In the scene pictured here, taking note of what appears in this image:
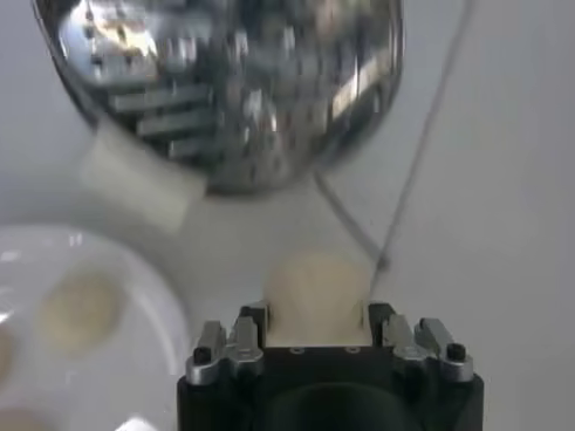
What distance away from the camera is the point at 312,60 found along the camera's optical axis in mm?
360

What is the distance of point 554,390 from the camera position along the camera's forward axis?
2.351 feet

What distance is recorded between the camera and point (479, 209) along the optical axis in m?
0.670

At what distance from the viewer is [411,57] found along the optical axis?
632 mm

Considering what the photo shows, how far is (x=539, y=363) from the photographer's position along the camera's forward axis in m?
0.706

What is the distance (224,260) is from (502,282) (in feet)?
1.669

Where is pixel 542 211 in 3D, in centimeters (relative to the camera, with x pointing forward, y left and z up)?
(73.1, -49.6, 0.8)

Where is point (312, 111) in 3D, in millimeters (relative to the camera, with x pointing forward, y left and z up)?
(367, -24, 98)

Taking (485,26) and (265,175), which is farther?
(485,26)

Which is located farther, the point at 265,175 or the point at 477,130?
the point at 477,130

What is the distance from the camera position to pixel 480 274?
2.174ft

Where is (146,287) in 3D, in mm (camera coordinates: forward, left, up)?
(449, 163, -84)

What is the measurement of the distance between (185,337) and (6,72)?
35.7 cm

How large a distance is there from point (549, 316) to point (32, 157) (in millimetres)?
882

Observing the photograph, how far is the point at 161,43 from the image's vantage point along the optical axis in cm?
33.5

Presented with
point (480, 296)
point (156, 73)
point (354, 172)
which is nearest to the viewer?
point (156, 73)

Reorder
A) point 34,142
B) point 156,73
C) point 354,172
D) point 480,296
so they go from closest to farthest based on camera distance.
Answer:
point 156,73 < point 34,142 < point 354,172 < point 480,296

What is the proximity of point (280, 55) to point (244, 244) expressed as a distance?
0.811 feet

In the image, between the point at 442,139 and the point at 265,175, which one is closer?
the point at 265,175

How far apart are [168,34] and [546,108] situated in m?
0.742

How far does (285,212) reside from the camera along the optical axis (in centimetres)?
53.8

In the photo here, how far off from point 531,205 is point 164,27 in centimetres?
70.2

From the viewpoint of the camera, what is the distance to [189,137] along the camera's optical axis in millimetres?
347
